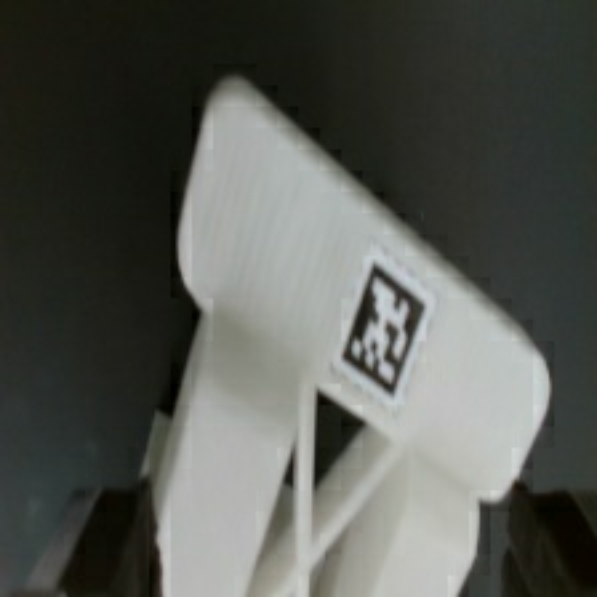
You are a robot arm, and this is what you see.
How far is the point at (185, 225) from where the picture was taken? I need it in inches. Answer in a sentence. The image puts the point at (185, 225) at a depth of 4.6 in.
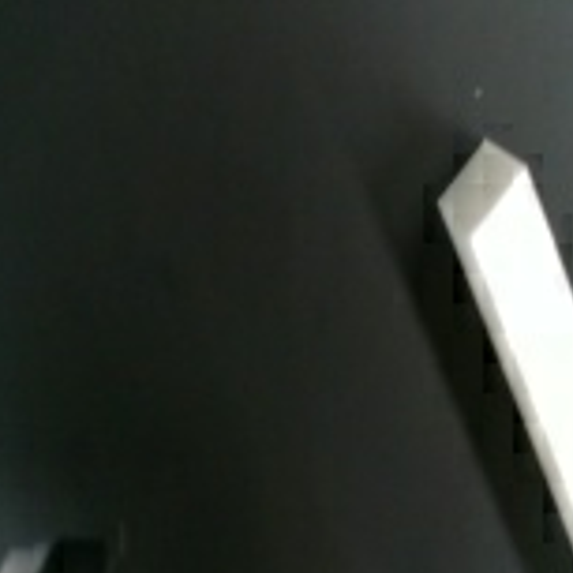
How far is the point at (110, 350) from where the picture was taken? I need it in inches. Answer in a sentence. The image puts the point at (110, 350) at a depth of 7.8 in.
